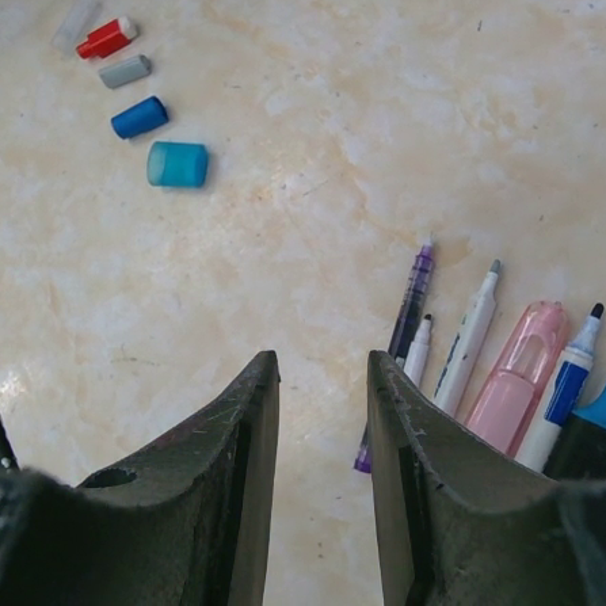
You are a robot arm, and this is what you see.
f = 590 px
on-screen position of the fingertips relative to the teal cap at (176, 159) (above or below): below
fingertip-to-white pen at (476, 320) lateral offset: 0.070 m to the right
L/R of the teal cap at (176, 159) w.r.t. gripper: left
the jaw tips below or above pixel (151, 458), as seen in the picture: above
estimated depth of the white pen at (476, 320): 0.280 m
